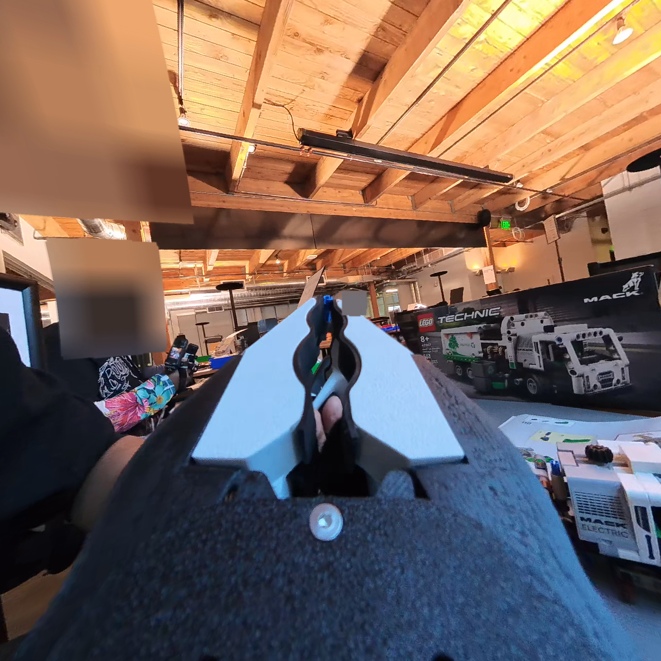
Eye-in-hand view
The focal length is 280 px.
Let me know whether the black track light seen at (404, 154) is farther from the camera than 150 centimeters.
Yes.
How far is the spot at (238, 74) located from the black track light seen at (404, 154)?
Around 209 centimeters.
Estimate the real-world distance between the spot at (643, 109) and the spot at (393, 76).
Around 375 centimeters.
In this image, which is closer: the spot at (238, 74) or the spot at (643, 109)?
The spot at (238, 74).
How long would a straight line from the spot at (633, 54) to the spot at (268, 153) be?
Around 415 centimeters.
